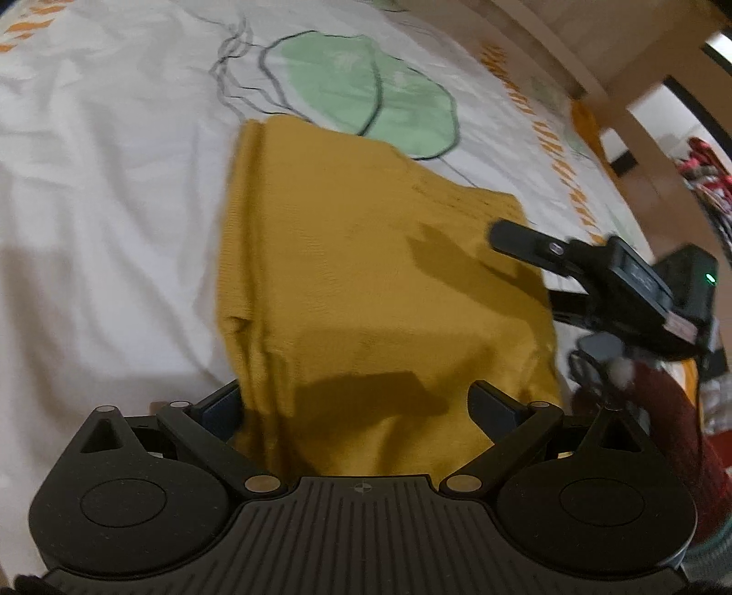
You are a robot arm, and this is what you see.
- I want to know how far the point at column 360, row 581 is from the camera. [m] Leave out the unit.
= 0.038
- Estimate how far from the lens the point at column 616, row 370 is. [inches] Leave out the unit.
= 6.6
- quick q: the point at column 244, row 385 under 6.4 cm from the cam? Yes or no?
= No.
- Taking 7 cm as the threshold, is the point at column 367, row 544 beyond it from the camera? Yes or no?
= No.
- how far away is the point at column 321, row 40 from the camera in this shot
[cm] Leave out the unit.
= 31.2
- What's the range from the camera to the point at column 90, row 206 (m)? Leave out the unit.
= 0.120
